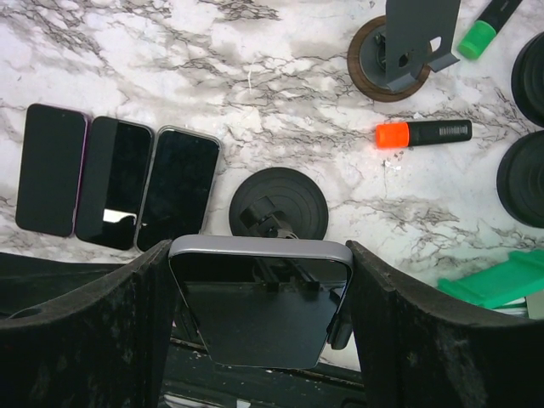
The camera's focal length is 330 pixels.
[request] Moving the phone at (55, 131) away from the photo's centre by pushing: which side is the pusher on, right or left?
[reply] right
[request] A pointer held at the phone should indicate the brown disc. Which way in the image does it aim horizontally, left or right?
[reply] right
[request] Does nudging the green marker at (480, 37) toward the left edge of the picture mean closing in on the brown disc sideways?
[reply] yes
